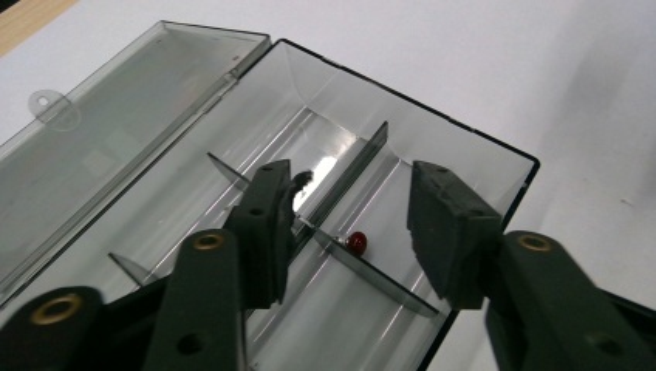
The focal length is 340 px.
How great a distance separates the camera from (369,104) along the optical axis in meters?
0.153

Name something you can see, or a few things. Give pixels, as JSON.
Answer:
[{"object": "red bead", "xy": [356, 245]}, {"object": "divider", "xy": [364, 271]}]

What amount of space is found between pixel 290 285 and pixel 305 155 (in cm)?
6.8

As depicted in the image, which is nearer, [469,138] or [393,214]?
[469,138]

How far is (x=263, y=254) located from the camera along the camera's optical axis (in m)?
0.076

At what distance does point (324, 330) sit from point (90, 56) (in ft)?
0.796

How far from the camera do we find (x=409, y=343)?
137 mm

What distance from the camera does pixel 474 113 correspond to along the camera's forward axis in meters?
0.185

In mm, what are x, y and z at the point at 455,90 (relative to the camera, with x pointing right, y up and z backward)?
(73, 55, -193)

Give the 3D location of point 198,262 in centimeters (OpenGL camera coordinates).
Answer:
(-2.5, -1.5, -6.5)

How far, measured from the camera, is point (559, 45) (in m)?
0.202

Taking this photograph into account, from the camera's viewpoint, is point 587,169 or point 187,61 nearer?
point 587,169

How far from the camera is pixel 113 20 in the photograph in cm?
24.9

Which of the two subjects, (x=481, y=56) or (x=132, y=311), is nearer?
(x=132, y=311)

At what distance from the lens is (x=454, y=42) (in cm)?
21.0

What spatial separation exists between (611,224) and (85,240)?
9.67 inches

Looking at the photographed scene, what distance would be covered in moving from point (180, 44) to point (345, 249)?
0.191m

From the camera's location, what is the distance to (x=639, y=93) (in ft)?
0.596
